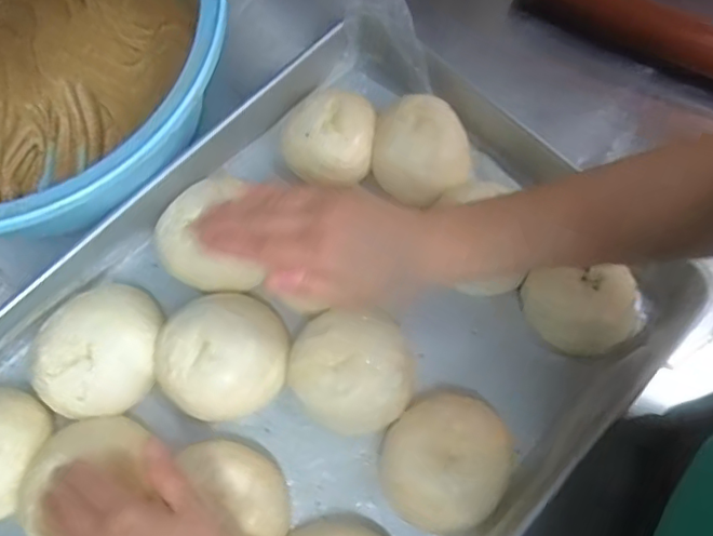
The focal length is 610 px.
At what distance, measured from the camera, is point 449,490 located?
0.445 metres

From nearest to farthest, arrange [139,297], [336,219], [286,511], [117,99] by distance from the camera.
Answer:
[336,219] < [286,511] < [139,297] < [117,99]

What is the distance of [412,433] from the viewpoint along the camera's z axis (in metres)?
0.456

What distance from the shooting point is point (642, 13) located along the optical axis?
0.594 meters

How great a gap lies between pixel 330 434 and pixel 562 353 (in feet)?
0.668

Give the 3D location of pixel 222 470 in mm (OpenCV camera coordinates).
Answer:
(-100, 151, 455)

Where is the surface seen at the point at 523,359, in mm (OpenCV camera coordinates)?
(140, 77, 515)

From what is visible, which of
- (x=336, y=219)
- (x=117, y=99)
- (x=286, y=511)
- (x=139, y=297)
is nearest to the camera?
(x=336, y=219)

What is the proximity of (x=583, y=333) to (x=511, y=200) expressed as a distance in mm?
158

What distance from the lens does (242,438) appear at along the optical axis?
49.8 centimetres

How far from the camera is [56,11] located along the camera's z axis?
59.3 cm

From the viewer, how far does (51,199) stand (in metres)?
0.421

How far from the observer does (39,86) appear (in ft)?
1.878

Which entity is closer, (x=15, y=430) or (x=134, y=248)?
(x=15, y=430)

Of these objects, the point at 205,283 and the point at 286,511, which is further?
the point at 205,283

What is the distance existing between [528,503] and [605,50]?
17.54 inches

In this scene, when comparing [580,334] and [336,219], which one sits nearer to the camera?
[336,219]

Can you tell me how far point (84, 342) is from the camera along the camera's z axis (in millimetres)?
479

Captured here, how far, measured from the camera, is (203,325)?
0.476m

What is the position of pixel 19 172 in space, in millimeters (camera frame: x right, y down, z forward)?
(-312, -89, 568)

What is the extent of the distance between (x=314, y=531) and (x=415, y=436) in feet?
0.333

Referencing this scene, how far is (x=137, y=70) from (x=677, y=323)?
516 mm

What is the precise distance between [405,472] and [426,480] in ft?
0.052
